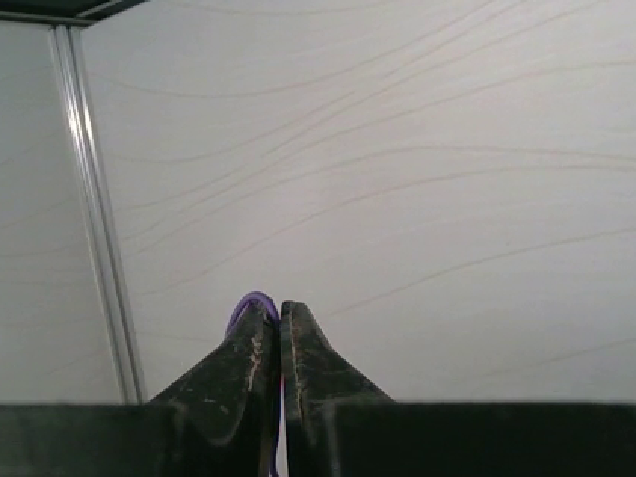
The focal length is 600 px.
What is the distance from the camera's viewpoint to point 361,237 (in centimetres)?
66.8

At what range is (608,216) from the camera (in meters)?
0.53

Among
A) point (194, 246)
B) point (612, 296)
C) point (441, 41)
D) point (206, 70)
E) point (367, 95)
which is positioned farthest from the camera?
point (194, 246)

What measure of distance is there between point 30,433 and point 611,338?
591 millimetres

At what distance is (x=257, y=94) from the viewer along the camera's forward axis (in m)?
0.70

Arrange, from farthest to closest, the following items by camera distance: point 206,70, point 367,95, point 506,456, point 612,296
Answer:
point 206,70, point 367,95, point 612,296, point 506,456

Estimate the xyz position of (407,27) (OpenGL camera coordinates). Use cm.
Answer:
(8.8, 20.9, -59.3)

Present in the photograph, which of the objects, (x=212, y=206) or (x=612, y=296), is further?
(x=212, y=206)

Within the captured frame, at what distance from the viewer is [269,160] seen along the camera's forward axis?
71.6cm

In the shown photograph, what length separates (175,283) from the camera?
0.85 m

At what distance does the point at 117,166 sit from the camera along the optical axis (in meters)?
0.87

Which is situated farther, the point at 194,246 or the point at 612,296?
the point at 194,246

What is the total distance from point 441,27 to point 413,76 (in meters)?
0.05

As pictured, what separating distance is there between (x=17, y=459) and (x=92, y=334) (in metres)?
0.94

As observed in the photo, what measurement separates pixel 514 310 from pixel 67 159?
0.67 m

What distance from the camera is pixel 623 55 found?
501 mm

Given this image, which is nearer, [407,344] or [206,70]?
[407,344]

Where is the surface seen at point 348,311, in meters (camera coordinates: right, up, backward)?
(0.034, -0.086, -0.697)

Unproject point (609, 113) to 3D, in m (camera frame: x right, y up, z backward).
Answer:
(0.246, 0.106, -0.514)

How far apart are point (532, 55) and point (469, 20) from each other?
6.8 centimetres

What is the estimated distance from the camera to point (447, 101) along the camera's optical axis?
587mm

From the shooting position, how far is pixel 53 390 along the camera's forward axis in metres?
0.84

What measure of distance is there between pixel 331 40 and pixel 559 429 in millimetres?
644
